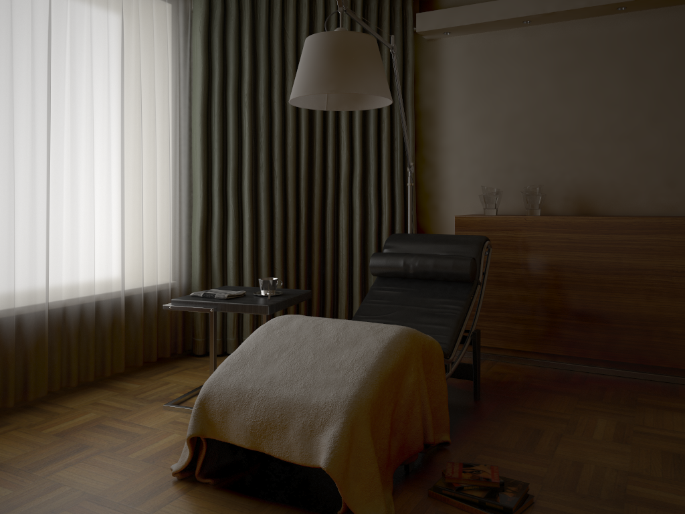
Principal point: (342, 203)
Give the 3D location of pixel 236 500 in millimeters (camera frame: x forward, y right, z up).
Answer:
(1933, -347, -972)

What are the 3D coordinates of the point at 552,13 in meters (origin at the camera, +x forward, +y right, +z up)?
(3.70, 1.31, 1.19)

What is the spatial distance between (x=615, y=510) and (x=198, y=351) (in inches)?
101

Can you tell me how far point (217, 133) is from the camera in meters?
3.73

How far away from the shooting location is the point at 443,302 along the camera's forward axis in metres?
2.95

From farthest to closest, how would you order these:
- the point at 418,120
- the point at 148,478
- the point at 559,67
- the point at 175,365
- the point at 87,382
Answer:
the point at 418,120 → the point at 559,67 → the point at 175,365 → the point at 87,382 → the point at 148,478

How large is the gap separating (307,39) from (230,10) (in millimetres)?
1484

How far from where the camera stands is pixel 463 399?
2930mm

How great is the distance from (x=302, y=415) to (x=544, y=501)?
85 centimetres

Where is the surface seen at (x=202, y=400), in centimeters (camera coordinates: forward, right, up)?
(201, -48, -67)

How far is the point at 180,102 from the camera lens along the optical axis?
3681 millimetres

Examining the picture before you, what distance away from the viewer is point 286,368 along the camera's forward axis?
2.02 meters

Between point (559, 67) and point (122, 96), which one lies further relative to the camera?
point (559, 67)

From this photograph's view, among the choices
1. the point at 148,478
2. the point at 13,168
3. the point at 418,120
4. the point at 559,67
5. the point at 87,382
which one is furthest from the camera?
the point at 418,120

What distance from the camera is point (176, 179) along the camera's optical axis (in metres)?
3.69

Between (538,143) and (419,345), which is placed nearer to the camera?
(419,345)

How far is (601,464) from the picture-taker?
2.20 metres

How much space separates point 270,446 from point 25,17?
90.5 inches

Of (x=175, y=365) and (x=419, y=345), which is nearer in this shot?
(x=419, y=345)

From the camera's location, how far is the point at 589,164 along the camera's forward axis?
3.80 meters

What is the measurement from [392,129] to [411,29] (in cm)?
71

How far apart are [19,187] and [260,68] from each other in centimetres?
164

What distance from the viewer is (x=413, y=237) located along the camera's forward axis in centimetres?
333
